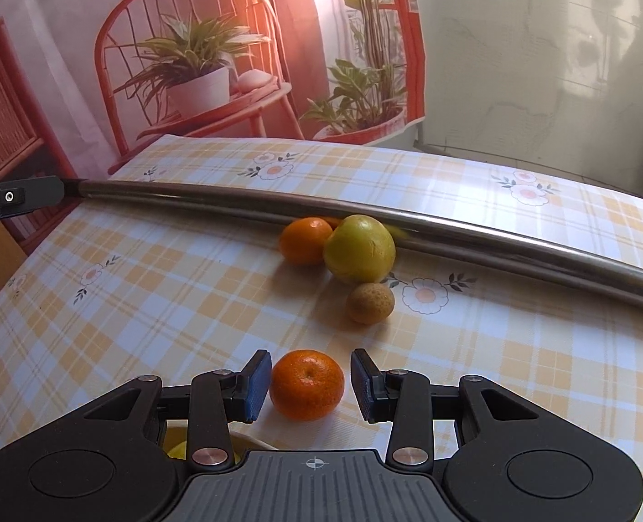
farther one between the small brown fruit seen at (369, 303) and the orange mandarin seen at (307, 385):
The small brown fruit
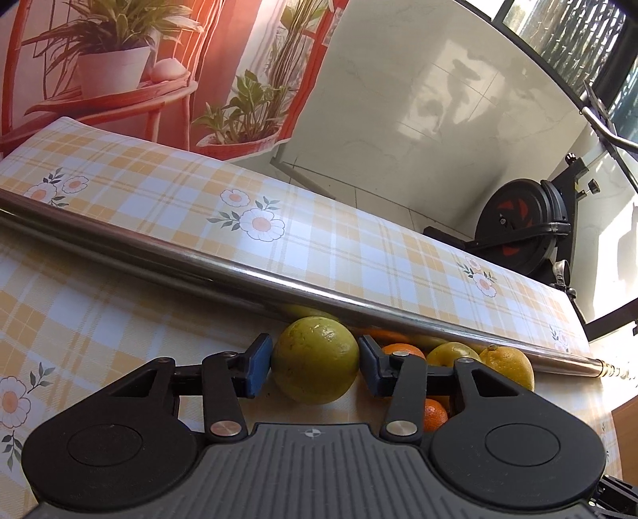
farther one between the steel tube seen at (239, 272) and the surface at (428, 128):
The surface at (428, 128)
